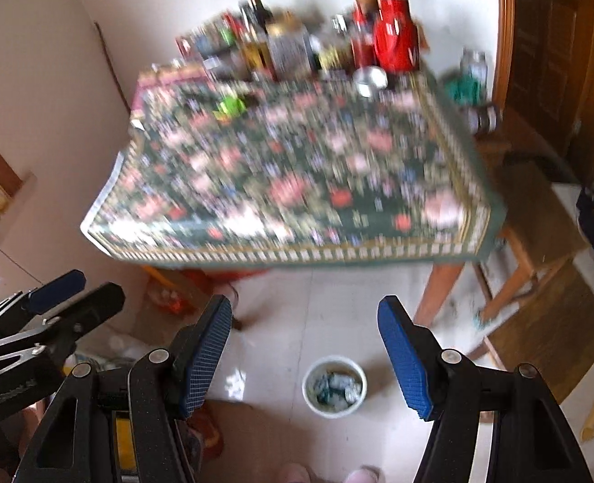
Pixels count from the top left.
Query: Is the spot at pixel (x=348, y=124) farther from the camera than the spot at pixel (x=396, y=347)?
Result: yes
Query: What is the Euclidean distance between the spot at pixel (x=396, y=347) and the spot at pixel (x=256, y=422)? Use a full sentence.
Result: A straight line from the spot at pixel (x=396, y=347) to the spot at pixel (x=256, y=422) would be 38.0 inches long.
Query: Which is nearer to us in this shot, the spot at pixel (x=141, y=236) or the spot at pixel (x=256, y=422)? Use a full sentence.
Result: For the spot at pixel (x=141, y=236) versus the spot at pixel (x=256, y=422), closer to the camera is the spot at pixel (x=141, y=236).
Query: Based on this photo, what's the distance between the spot at pixel (x=141, y=236) and the spot at pixel (x=233, y=52)? Use a full sentence.
Result: From the spot at pixel (x=141, y=236) to the spot at pixel (x=233, y=52) it is 18.5 inches.
Query: From the spot at pixel (x=348, y=124), how far is the spot at pixel (x=529, y=231)? Use a full sentence.
Result: The estimated distance from the spot at pixel (x=529, y=231) to the spot at pixel (x=348, y=124) is 20.5 inches.
Query: Depth ordering question: the spot at pixel (x=360, y=165) in front of the spot at pixel (x=529, y=231) relative to the camera?
Result: yes
